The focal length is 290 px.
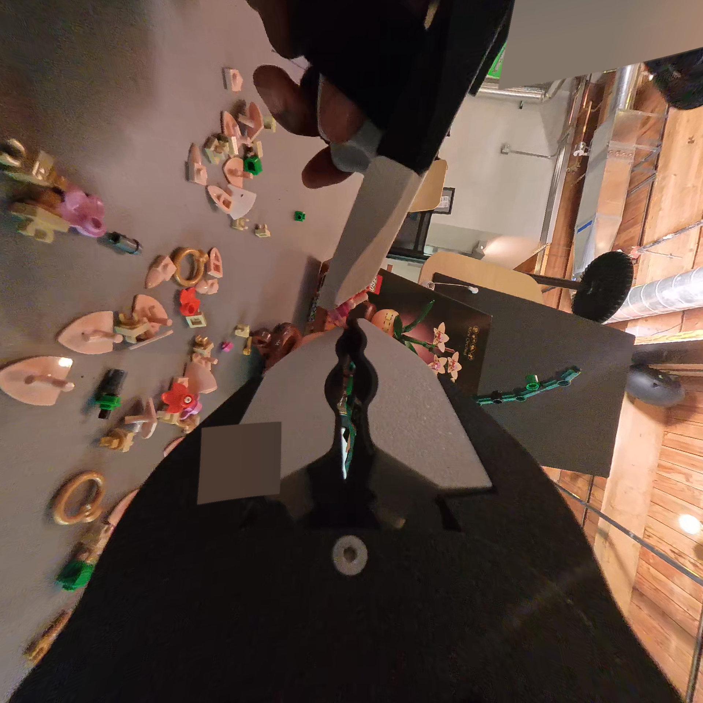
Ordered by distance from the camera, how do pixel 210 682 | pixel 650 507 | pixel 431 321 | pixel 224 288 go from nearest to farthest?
pixel 210 682
pixel 224 288
pixel 431 321
pixel 650 507

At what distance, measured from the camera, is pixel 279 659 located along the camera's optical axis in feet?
0.128

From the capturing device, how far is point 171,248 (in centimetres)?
13.5

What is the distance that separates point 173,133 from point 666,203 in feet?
13.924

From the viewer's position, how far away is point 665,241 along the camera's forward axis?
274.4cm

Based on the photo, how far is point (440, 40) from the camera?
0.070 m

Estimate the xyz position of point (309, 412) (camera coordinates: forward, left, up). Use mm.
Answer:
(81, 12, -17)

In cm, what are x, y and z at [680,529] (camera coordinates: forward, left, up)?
(240.5, -267.9, -145.2)

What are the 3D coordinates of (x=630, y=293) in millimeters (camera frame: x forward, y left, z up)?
(2369, -2243, 469)

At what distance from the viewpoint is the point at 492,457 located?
70 mm

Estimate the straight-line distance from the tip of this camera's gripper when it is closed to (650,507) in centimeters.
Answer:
396.0

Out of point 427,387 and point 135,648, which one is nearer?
point 135,648

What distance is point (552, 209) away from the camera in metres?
4.539

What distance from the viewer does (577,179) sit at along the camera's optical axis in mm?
4010

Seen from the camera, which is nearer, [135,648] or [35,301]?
[135,648]

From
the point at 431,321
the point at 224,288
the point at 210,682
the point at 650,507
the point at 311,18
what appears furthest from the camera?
the point at 650,507

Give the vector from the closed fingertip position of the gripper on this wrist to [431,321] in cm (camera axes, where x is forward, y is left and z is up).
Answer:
(26.4, -11.2, 3.1)

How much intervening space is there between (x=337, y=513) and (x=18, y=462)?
0.113 m

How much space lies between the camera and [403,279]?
0.389 meters

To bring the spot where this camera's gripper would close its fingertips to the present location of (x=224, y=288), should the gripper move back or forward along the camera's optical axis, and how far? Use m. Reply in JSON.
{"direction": "forward", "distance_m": 0.043}

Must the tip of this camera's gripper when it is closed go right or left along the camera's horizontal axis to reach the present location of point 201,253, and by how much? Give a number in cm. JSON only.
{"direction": "left", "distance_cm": 7.4}

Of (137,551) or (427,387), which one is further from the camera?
(427,387)

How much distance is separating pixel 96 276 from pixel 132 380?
48 millimetres

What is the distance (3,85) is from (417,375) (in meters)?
0.131

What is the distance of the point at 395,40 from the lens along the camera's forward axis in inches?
3.09

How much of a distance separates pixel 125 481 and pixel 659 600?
401.9 cm

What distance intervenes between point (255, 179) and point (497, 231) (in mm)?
5577
